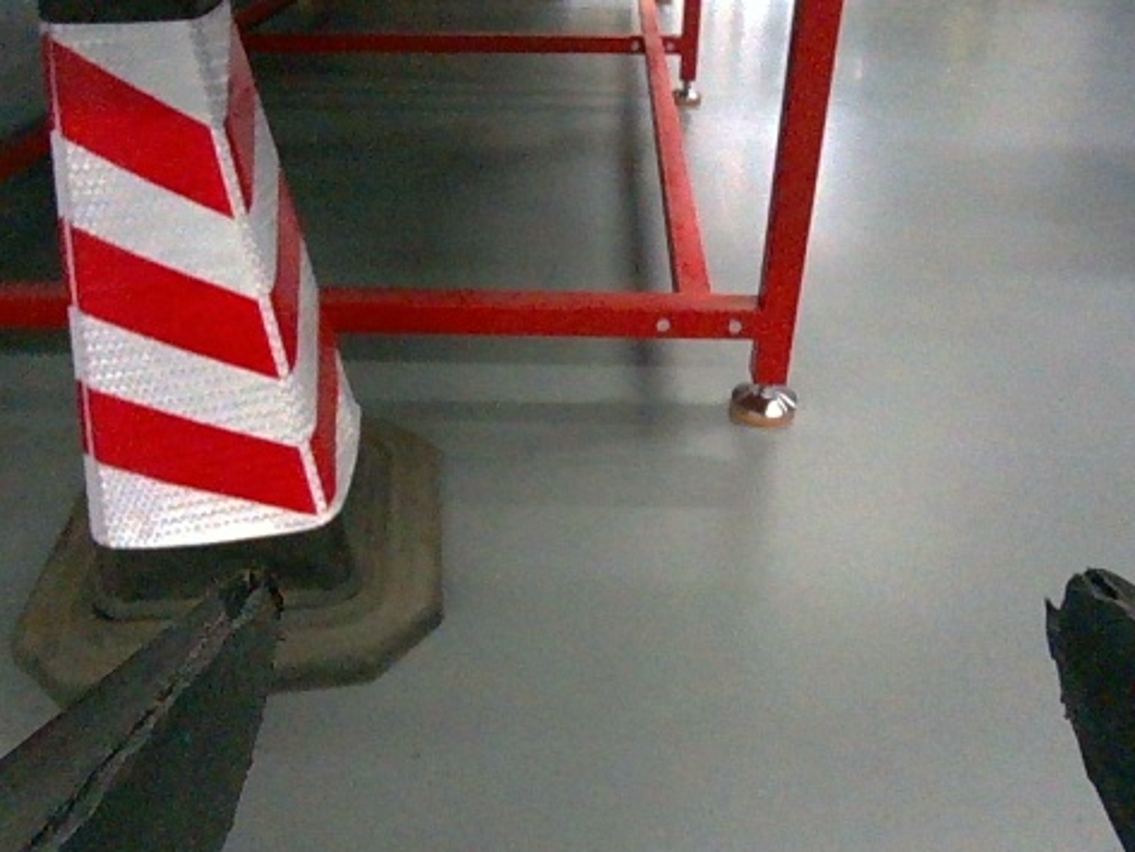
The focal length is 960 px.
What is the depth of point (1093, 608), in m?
0.091
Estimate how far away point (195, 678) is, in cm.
8.4
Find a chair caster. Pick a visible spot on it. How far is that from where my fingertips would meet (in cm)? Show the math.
Where the fingertips would meet: pixel (659, 596), depth ≈ 10.1 cm
Chair caster: pixel (761, 406), depth ≈ 114.3 cm
Forward = object depth - fingertip depth = 114.3 - 10.1 = 104.2 cm
Right of the fingertips ≈ 21.4 cm
Down from the fingertips ≈ 1.1 cm
Distance = sqrt(forward^2 + right^2 + down^2) = sqrt(104.2^2 + 21.4^2 + 1.1^2) = 106.4 cm
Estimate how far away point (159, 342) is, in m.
0.741
